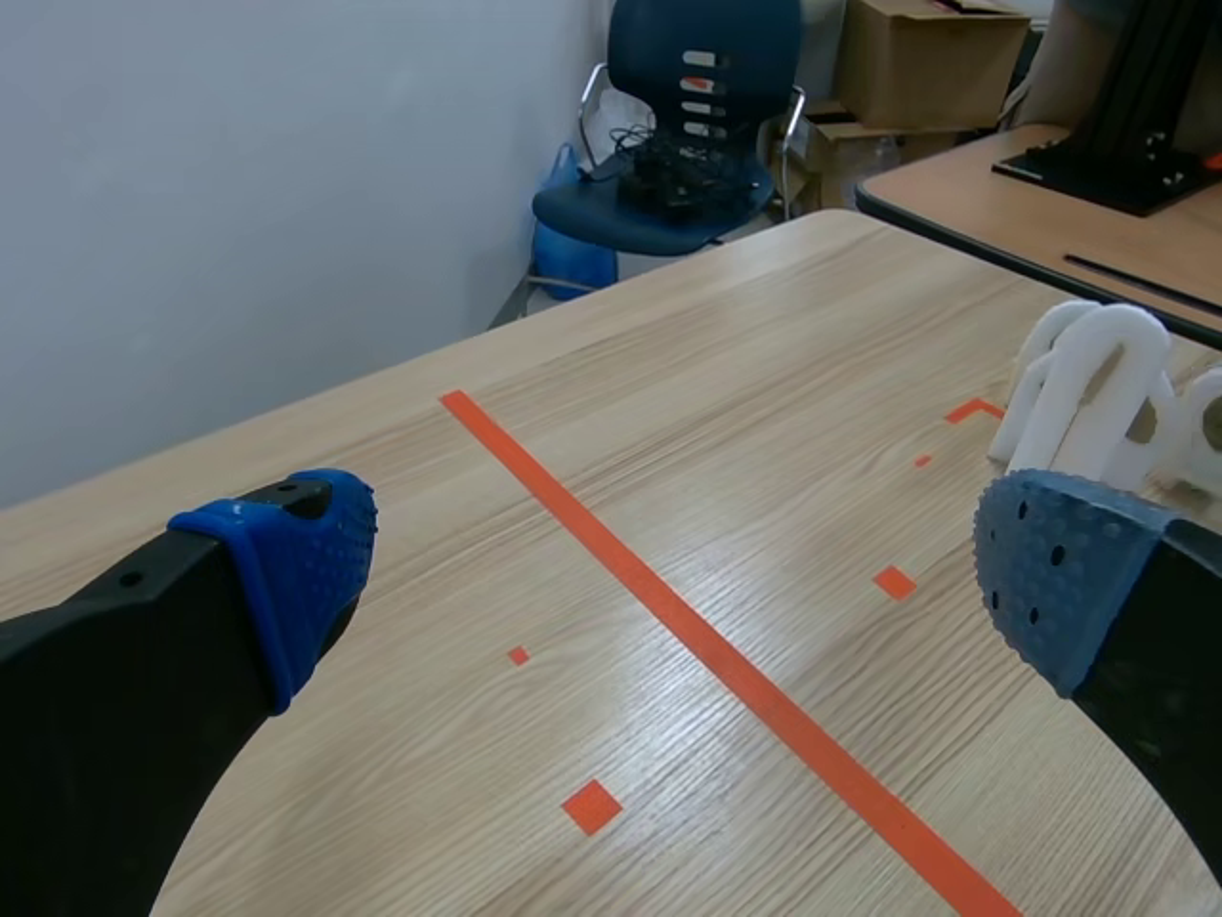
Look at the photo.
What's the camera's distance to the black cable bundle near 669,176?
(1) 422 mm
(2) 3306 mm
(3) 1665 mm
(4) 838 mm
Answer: (3) 1665 mm
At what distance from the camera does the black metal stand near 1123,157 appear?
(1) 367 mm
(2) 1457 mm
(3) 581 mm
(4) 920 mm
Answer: (4) 920 mm
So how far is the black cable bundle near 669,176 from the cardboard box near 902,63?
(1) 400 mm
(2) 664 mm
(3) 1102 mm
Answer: (3) 1102 mm
